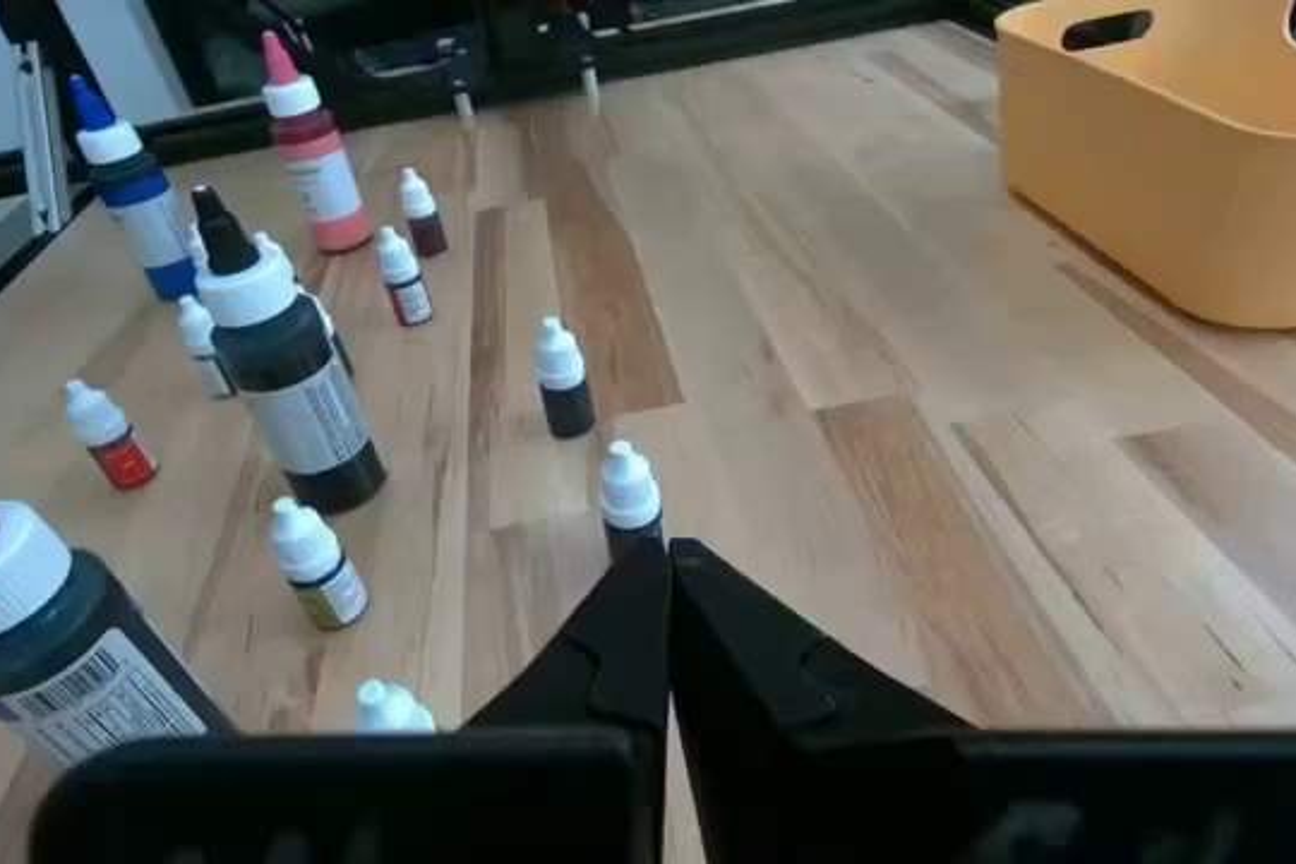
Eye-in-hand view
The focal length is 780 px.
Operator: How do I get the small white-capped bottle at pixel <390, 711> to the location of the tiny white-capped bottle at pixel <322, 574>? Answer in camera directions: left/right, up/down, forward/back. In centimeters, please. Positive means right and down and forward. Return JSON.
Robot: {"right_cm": -3.6, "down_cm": -2.0, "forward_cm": 5.9}
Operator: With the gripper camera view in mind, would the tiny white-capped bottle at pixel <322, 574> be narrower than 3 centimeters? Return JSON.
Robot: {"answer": true}
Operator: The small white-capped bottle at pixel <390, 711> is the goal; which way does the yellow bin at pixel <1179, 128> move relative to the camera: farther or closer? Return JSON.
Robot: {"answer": "closer"}
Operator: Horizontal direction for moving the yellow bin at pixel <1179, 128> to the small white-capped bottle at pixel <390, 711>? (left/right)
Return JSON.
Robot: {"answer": "left"}
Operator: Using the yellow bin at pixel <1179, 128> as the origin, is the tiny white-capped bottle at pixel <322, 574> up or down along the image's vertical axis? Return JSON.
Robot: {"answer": "down"}
